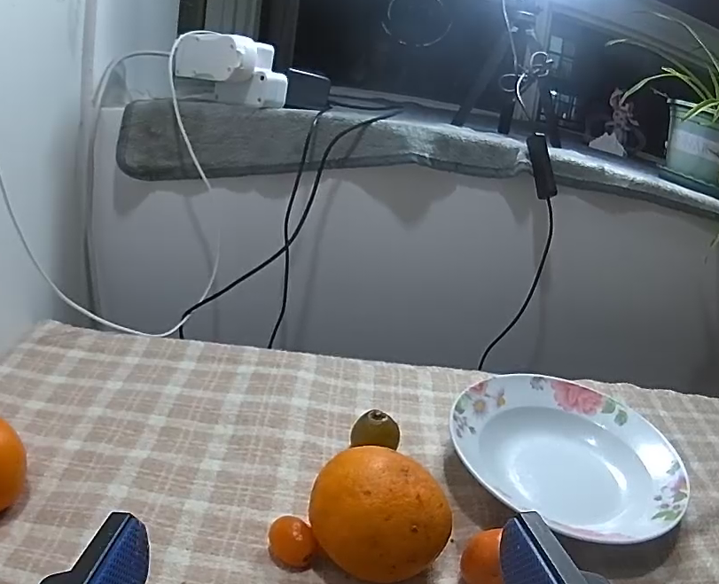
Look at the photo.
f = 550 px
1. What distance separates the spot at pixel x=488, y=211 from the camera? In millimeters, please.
Depth: 577 mm.
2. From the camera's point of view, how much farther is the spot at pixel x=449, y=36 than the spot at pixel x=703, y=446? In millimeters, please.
The spot at pixel x=449, y=36 is 838 mm farther back.
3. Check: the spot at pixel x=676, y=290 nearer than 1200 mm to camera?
yes
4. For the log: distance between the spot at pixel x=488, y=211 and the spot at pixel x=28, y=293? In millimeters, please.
Close to 477 mm.
